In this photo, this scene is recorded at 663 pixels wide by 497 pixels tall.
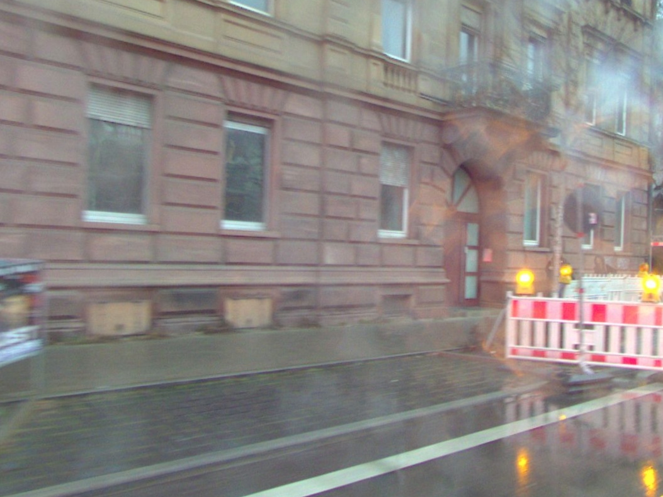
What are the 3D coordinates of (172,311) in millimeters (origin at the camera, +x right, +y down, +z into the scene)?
(-2463, 938, 9617)

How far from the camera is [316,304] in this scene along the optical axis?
37.9ft

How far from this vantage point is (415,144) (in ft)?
44.1

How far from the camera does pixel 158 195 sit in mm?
9561

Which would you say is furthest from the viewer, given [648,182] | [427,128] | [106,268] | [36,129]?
[648,182]

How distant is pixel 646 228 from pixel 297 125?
1511cm

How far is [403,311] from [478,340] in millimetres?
3505

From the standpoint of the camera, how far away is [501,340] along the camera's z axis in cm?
996

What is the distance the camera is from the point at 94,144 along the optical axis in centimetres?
910

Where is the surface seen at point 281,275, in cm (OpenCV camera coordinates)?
(-88, 47, 1103)

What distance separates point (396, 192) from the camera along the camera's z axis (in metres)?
13.7

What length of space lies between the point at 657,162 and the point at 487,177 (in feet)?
30.1

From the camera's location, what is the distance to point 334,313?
11734 mm

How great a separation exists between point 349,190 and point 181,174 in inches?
139

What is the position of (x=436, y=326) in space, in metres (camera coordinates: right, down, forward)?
(2.03, 1.45, 12.16)

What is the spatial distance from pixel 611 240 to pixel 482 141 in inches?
288

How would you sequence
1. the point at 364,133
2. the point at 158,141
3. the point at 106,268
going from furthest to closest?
1. the point at 364,133
2. the point at 158,141
3. the point at 106,268

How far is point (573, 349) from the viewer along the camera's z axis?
29.7 feet

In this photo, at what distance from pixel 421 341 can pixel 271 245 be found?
3.02 m

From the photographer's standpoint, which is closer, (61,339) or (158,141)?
(61,339)

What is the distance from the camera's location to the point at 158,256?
9505mm

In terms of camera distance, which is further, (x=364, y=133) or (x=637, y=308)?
(x=364, y=133)

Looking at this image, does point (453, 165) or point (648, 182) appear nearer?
point (453, 165)
